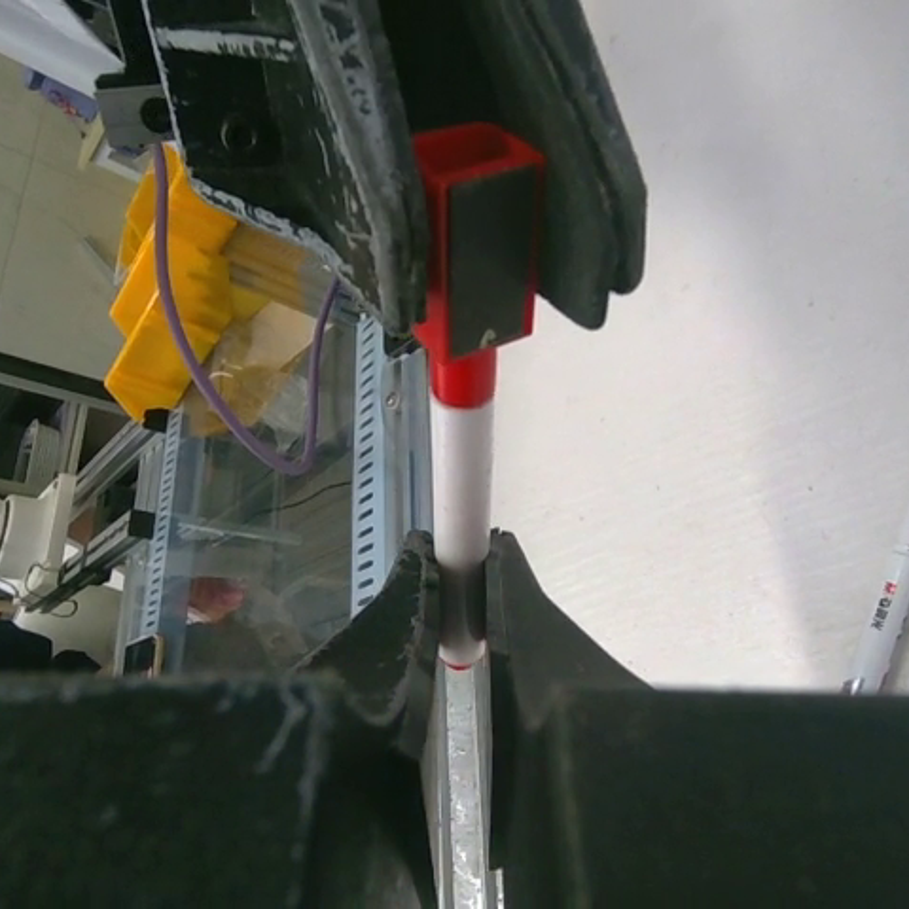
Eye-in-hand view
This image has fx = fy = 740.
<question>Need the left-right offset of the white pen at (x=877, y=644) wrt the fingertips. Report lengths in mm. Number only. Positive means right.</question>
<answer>125</answer>
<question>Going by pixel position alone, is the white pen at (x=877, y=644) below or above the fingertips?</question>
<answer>below</answer>
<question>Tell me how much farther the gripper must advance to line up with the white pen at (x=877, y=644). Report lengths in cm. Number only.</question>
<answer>1.8</answer>
